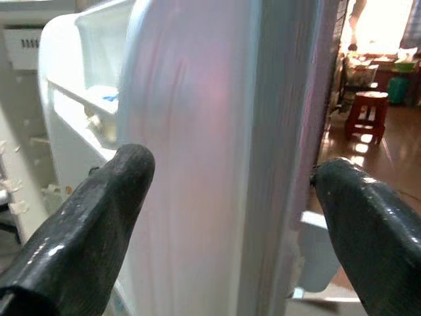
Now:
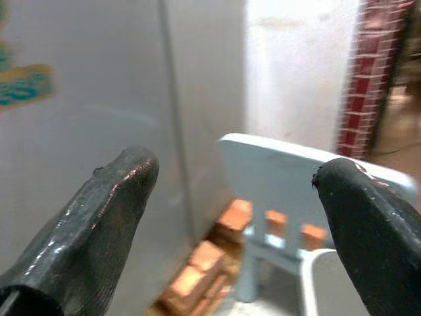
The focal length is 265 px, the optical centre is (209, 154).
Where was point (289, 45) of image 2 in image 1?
hidden
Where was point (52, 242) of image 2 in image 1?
on the gripper
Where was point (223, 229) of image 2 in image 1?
hidden
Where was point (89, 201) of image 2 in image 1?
on the gripper
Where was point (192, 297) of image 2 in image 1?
out of view
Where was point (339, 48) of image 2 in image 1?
hidden
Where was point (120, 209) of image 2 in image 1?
on the gripper
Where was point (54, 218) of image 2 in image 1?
on the gripper
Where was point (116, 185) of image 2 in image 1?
on the gripper
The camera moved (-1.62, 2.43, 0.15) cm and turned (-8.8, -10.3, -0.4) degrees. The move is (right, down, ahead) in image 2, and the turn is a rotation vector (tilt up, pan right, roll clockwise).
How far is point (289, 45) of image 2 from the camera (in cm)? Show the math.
Match in image 1: hidden, so can't triangulate
Estimated depth ≈ 76.9 cm
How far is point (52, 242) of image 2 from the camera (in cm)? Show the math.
Match in image 1: it moves with the camera, so can't triangulate
Estimated depth ≈ 5.7 cm
